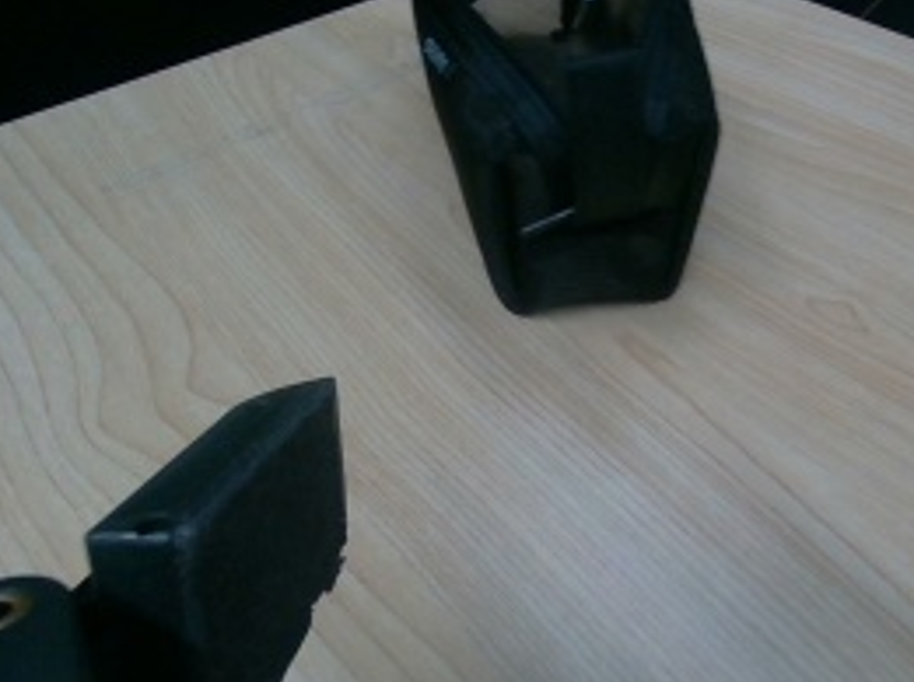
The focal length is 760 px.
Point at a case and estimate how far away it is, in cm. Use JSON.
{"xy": [576, 138], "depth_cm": 18.9}
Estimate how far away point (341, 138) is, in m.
0.310
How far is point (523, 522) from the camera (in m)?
0.190
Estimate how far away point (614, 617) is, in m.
0.173
